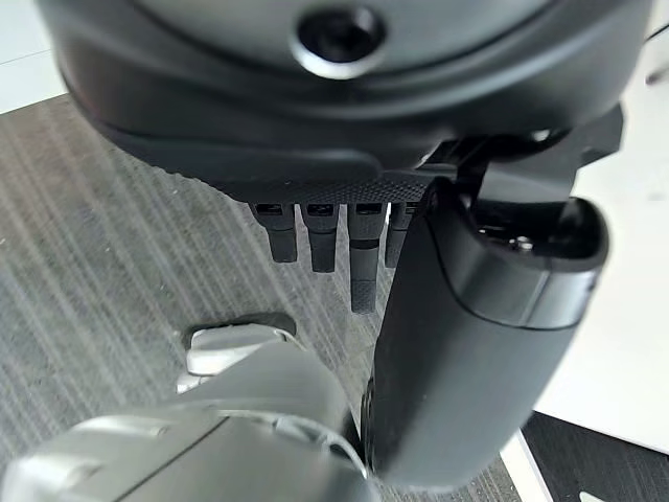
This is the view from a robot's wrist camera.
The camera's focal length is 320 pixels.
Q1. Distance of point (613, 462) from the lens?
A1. Its depth is about 448 millimeters.

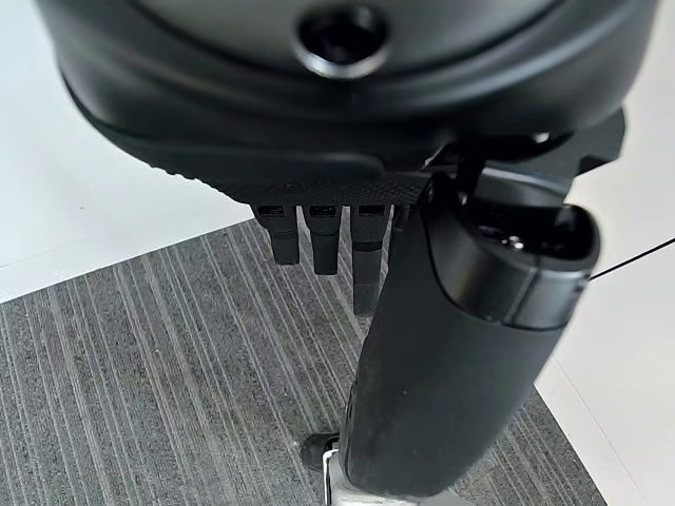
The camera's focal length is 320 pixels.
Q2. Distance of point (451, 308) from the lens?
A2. Its depth is about 66 millimeters.

